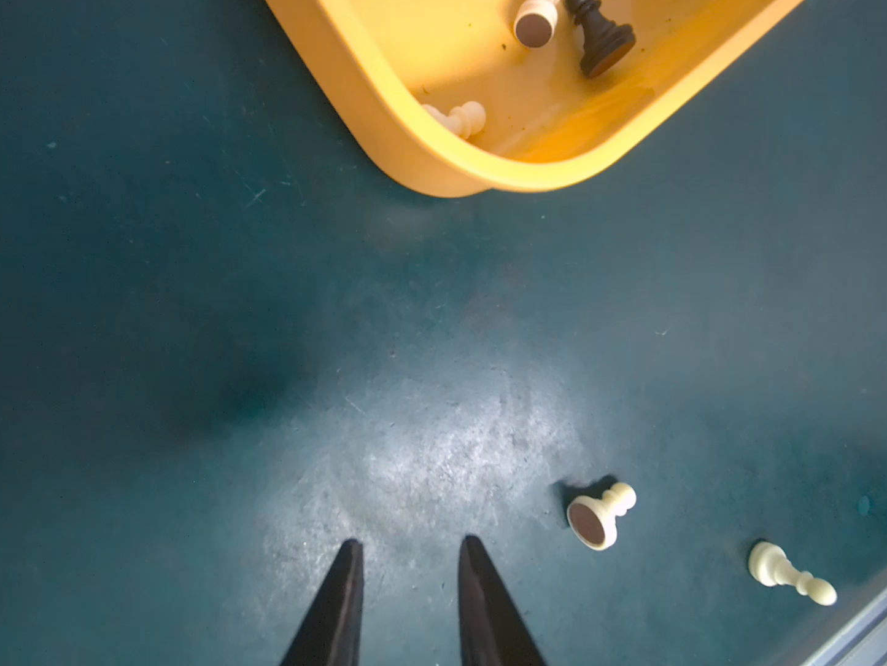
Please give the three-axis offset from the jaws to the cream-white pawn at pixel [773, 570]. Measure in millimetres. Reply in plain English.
Estimate: 193 mm to the right, 115 mm down and 80 mm forward.

